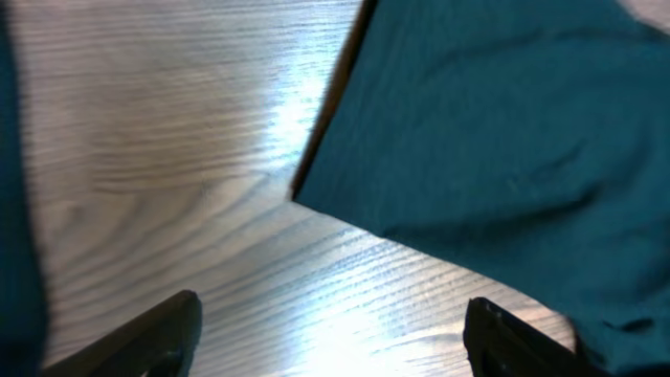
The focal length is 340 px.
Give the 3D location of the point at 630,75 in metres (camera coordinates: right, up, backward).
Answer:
(0.195, 0.075, -0.222)

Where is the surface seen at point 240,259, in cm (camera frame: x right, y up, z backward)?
(-5.3, -3.9, -18.8)

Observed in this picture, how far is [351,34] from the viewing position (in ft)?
0.59

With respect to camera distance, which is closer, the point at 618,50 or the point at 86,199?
the point at 86,199

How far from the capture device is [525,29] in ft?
0.66

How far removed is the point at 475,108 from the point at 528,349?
16.4cm

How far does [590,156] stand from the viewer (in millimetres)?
226

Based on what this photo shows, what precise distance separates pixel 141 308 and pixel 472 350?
169 mm

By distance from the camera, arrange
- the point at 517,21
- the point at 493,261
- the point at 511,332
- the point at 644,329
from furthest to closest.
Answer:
the point at 644,329 → the point at 493,261 → the point at 517,21 → the point at 511,332

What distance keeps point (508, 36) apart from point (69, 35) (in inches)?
9.00

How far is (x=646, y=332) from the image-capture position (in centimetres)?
26.3

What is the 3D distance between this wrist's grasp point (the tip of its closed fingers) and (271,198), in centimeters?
10.1

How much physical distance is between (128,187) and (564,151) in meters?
0.26

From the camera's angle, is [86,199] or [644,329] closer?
[86,199]

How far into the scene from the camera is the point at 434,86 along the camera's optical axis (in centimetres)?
19.4

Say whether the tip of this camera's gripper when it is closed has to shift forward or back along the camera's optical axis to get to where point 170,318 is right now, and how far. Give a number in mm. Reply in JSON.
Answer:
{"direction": "back", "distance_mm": 17}

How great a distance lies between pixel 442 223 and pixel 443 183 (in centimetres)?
2.5

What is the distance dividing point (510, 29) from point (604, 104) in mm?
86

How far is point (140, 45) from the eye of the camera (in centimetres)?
15.9

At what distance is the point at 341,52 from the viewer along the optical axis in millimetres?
180

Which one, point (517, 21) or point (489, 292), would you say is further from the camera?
point (489, 292)

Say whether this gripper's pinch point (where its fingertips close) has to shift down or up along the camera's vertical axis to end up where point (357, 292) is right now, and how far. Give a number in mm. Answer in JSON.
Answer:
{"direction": "down", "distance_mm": 29}

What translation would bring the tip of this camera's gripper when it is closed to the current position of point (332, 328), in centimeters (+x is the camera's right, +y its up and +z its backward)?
(-0.1, -5.2, -11.3)

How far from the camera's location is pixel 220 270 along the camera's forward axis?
0.614ft

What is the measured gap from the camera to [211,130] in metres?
0.17

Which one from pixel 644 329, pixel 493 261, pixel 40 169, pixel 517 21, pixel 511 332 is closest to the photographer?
pixel 511 332

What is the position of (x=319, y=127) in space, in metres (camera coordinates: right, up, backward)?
(-0.009, 0.034, -0.185)
